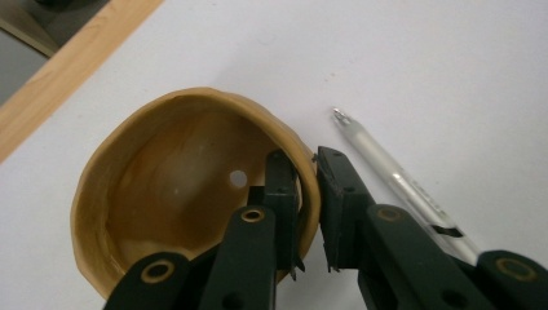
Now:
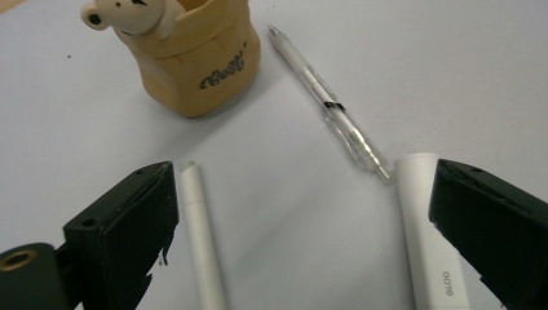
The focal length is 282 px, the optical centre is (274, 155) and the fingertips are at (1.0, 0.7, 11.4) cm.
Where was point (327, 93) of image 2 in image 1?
[433, 211]
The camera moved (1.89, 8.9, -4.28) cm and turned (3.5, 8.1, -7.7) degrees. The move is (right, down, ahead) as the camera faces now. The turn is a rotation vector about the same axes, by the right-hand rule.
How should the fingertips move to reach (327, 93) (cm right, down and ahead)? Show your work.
Match in image 1: (433, 211)
Lens distortion: small
With the camera's turn undone = (433, 211) rotated by (-3.5, -8.1, 7.7) degrees = (377, 242)
Shift in y = 242 - 93 = 149 px
Pixels from centre = 242 - 155 = 87 px
Depth = (focal length * move down - pixels from centre * move ahead) / shift = (282 * 8.9 - 87 * (-4.28)) / 149 = (2509.8 - (-372.36)) / 149 = 2882.16 / 149 = 19.3 cm
Right of the camera = (x - centre x) * depth / focal length = (327 - 274) * 19.3 / 282 = 3.6 cm
Down from the camera = (y - centre y) * depth / focal length = (93 - 155) * 19.3 / 282 = -4.2 cm
From the fingertips = (right, down, depth) - fingertips = (3.6, -4.2, 19.3) - (1.0, 0.7, 11.4) = (2.6, -4.9, 7.9) cm
If I closed now, would that point be between the fingertips? no
